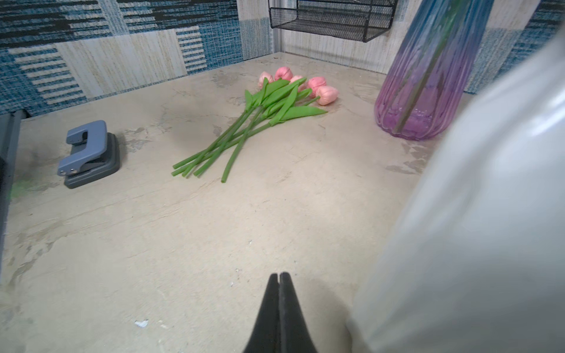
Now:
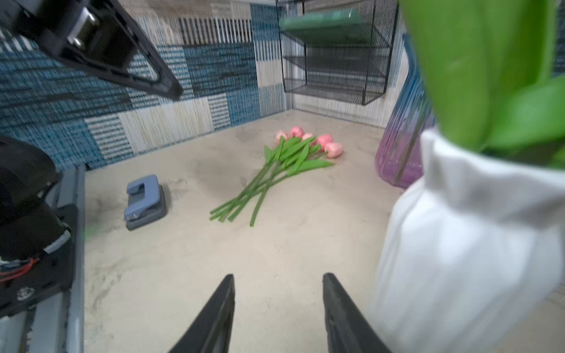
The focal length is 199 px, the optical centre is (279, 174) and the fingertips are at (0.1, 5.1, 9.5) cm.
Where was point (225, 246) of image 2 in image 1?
[189, 206]
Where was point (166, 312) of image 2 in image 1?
[107, 289]
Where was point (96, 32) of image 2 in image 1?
out of view
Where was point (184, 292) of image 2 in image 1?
[132, 263]
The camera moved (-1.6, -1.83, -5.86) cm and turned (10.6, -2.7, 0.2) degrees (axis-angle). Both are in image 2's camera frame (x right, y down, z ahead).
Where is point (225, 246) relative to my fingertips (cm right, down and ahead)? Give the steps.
In image 1: (189, 206)
Lens distortion: small
Corrected for the turn = (189, 206) rotated by (-10.6, 2.7, -0.2) degrees = (196, 245)
Disparity in x = 196 - 225 = -29 px
Pixels from centre = 196 - 279 = -83 px
Depth = (focal length · move right - pixels from centre · move ahead) / disparity = (199 · (-1.6) - (-83) · (-5.86)) / (-29) = (-318.4 - 486.38) / (-29) = -804.78 / (-29) = 27.8 cm
Right of the camera ≈ -7.5 cm
Down from the camera ≈ 9.3 cm
Offset = (right, down, depth) - fingertips = (-7.5, 9.3, 27.8) - (0.1, 5.1, 9.5) = (-7.6, 4.2, 18.3) cm
Would closing now pinch that exact spot? no
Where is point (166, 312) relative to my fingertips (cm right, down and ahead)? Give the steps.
In image 1: (107, 289)
Lens distortion: small
Corrected for the turn = (107, 289) rotated by (-10.6, 2.7, -0.2) degrees = (102, 339)
Disparity in x = 102 - 166 = -64 px
Pixels from centre = 102 - 279 = -177 px
Depth = (focal length · move right - pixels from centre · move ahead) / disparity = (199 · (-1.6) - (-177) · (-5.86)) / (-64) = (-318.4 - 1037.22) / (-64) = -1355.62 / (-64) = 21.2 cm
Right of the camera ≈ -12.1 cm
Down from the camera ≈ 13.8 cm
Offset = (right, down, depth) - fingertips = (-12.1, 13.8, 21.2) - (0.1, 5.1, 9.5) = (-12.2, 8.7, 11.7) cm
Would closing now pinch that exact spot? no
